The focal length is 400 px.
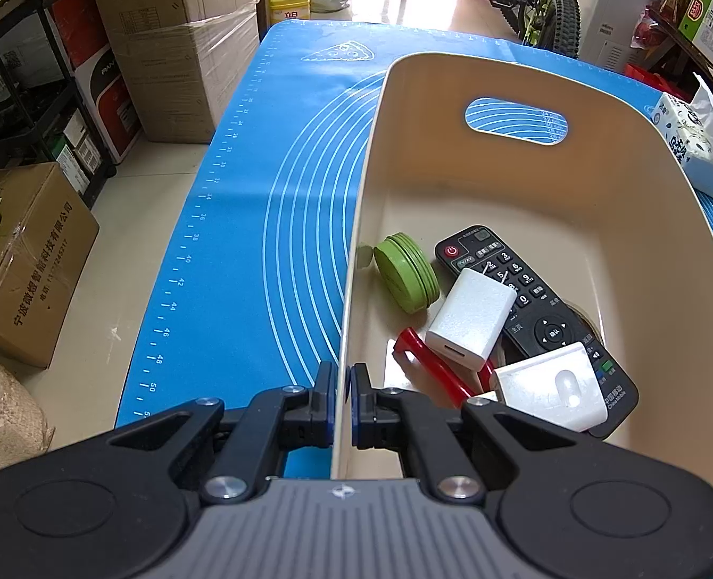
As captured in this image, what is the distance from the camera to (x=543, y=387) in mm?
171

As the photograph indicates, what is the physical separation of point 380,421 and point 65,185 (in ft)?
2.936

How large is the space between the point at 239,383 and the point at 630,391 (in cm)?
23.7

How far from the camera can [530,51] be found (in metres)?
0.453

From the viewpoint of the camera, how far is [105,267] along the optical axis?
2.550 ft

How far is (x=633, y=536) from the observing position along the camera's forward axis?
40mm

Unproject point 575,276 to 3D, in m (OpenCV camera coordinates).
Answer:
(0.169, -0.009, 0.275)

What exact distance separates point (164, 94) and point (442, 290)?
3.034 feet

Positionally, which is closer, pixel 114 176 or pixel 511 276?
pixel 511 276

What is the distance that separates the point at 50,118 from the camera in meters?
0.627

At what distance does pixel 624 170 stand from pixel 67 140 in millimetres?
1038

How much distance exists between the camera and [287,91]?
1.224ft

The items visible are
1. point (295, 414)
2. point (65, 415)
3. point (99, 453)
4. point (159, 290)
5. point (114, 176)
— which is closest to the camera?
point (99, 453)

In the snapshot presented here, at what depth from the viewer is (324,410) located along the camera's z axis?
10.1 centimetres

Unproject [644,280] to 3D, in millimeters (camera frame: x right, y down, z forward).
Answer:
(200, -5, 223)

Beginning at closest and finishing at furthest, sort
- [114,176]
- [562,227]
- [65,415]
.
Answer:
[562,227] → [65,415] → [114,176]

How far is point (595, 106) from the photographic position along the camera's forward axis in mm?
224

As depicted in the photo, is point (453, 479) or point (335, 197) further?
point (335, 197)

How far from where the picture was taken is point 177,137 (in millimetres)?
962

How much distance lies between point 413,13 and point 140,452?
1904mm

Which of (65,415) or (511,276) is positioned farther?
(65,415)

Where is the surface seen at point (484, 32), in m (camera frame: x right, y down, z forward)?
(0.571, -1.117, 1.407)

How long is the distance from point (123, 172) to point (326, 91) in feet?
2.714
